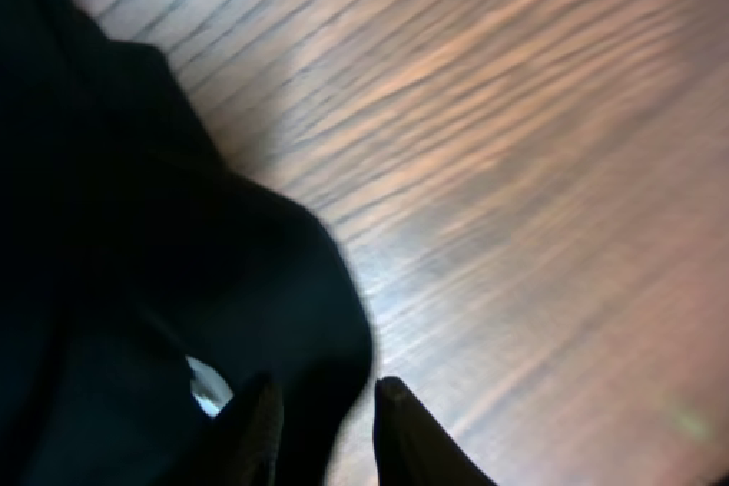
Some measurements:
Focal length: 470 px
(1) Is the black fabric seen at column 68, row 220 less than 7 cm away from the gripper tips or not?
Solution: no
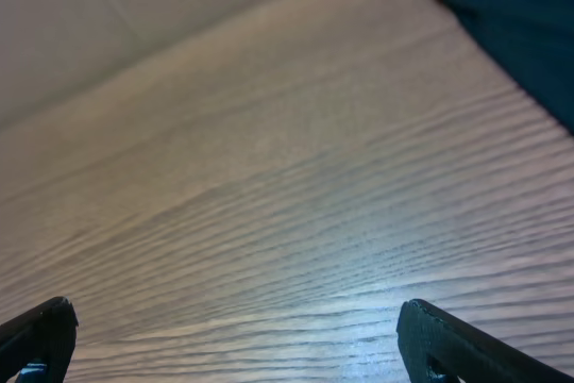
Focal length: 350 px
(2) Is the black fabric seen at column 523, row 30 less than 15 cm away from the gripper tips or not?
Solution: no
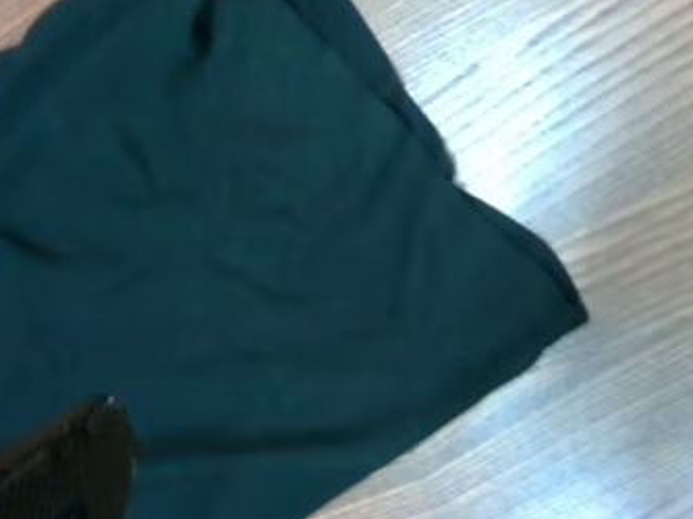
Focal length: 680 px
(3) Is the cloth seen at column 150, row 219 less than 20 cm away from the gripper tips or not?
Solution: no
